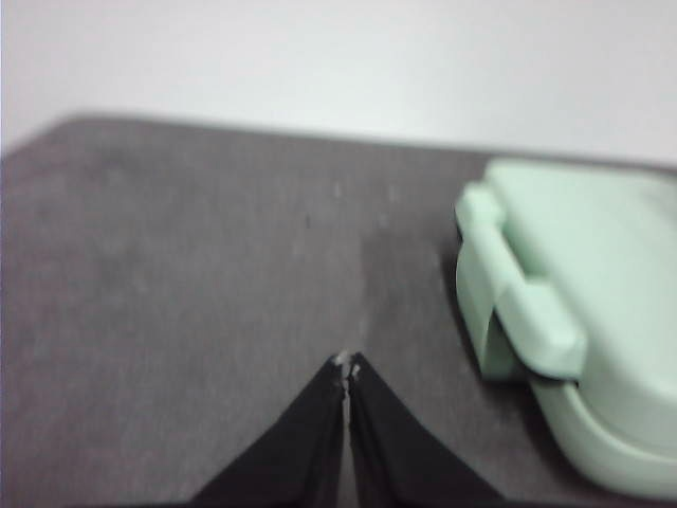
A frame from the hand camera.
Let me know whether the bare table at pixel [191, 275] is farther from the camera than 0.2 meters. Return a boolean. True
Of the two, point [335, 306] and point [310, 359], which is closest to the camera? Point [310, 359]
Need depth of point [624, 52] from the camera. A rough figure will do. 0.65 meters
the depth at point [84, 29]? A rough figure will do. 0.62 meters
